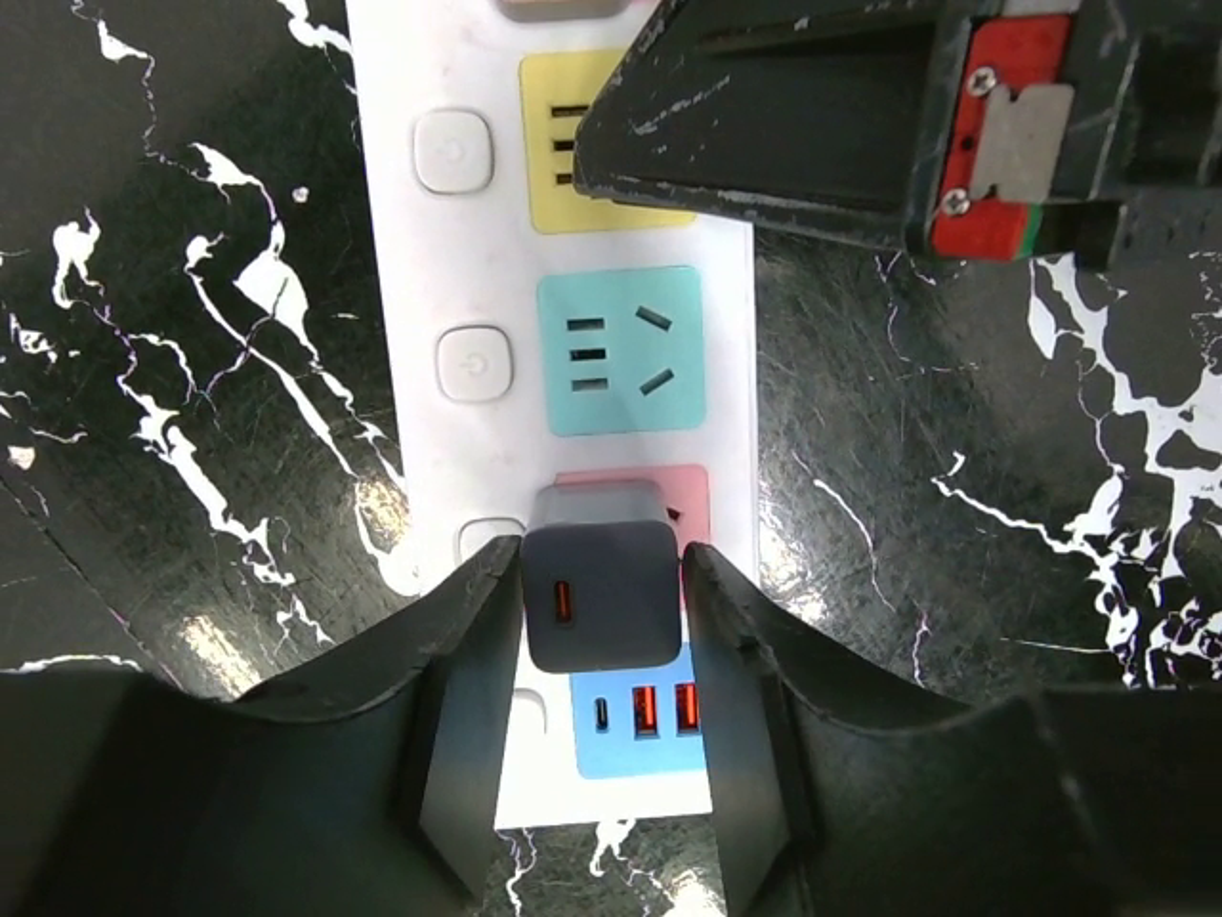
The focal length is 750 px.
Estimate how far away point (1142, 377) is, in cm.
19.1
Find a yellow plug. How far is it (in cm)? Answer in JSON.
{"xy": [562, 85], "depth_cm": 14.4}
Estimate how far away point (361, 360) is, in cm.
18.5
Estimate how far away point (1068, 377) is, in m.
0.191
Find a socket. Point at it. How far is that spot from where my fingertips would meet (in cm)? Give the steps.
Where the fingertips would meet: pixel (604, 562), depth: about 14.9 cm
Socket: pixel (621, 333), depth: about 15.5 cm
Forward = object depth - fingertip depth = 15.5 - 14.9 = 0.6 cm
Right of the fingertips: about 0.3 cm
Down from the fingertips: about -4.7 cm
Distance = sqrt(forward^2 + right^2 + down^2) = sqrt(0.6^2 + 0.3^2 + (-4.7)^2) = 4.7 cm
